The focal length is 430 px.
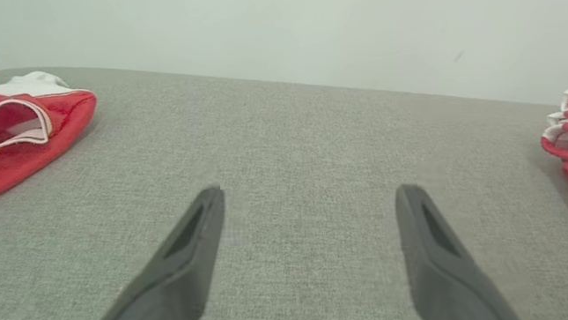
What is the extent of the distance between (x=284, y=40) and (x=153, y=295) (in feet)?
2.000

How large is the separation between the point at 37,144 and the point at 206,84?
19.6cm

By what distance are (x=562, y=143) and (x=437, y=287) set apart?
12.68 inches

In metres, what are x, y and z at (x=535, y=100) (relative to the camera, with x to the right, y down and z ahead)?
(0.418, -0.099, 0.688)

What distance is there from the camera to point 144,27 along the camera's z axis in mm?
645

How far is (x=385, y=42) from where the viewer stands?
0.651 m

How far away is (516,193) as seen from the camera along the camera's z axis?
0.308 metres

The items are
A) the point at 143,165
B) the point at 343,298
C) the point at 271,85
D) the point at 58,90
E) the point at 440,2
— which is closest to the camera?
the point at 343,298

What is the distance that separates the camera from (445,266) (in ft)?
0.265

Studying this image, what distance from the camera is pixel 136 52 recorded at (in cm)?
66.0

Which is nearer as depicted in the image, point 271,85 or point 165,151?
point 165,151

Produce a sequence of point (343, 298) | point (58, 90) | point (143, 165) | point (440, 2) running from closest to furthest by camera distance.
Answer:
point (343, 298) < point (143, 165) < point (58, 90) < point (440, 2)

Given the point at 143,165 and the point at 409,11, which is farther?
the point at 409,11

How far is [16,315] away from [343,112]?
12.17 inches

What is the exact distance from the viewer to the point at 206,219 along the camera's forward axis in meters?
0.099

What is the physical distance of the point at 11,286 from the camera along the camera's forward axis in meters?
0.221

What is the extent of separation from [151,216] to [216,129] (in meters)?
0.121

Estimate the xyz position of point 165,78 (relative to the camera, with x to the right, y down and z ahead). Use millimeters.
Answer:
(-130, -88, 477)

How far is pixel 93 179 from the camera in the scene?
0.298m

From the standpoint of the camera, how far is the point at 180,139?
0.348 m

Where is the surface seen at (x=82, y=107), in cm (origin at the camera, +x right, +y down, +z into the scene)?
(-15.9, -4.1, 34.4)

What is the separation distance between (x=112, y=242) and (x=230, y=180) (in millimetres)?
88
